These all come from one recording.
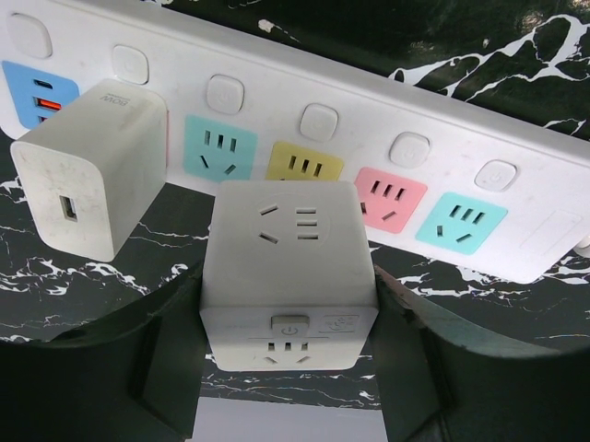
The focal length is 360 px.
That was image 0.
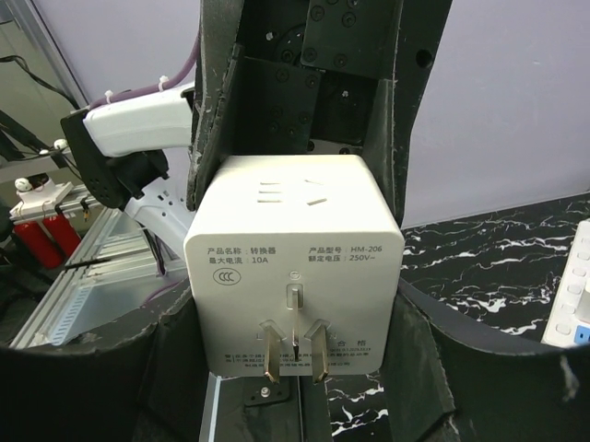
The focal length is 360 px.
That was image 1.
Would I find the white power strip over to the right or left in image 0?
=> right
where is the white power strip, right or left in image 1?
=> right
